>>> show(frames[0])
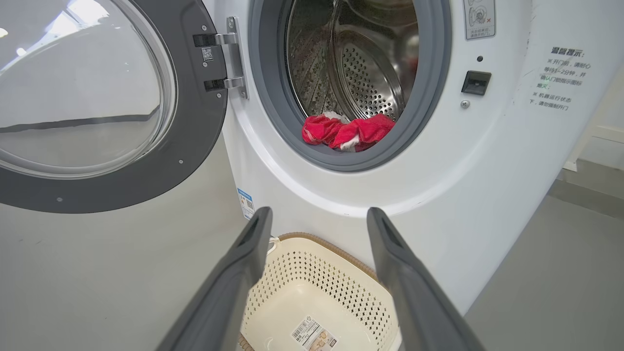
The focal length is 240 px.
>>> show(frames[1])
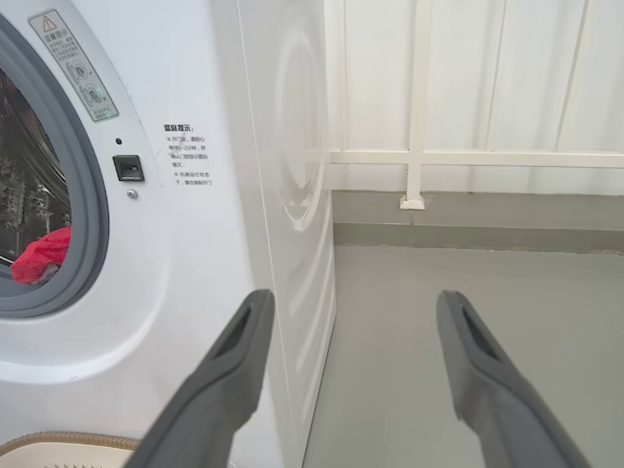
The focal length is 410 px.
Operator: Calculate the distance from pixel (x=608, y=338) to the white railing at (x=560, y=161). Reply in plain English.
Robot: Looks like 57.4 cm.
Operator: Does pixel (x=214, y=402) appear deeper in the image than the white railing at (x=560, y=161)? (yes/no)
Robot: no
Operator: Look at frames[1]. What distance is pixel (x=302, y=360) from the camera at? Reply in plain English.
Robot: Close to 56.6 cm.
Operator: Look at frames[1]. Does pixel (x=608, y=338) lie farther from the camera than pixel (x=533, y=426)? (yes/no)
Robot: yes
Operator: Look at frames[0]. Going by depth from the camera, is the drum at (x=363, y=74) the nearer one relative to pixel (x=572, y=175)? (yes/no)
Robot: yes
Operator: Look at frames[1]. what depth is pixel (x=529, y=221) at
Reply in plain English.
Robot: Roughly 115.8 cm from the viewpoint.
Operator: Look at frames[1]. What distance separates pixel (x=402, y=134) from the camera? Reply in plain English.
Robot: Roughly 130.0 cm from the viewpoint.
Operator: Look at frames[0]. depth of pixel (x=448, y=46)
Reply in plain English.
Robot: I'd estimate 24.1 cm.
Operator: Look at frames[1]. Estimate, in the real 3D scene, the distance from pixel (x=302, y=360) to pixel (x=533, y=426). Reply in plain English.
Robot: ~52.4 cm
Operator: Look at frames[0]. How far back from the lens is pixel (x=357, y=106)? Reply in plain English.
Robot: Estimated at 74.4 cm.
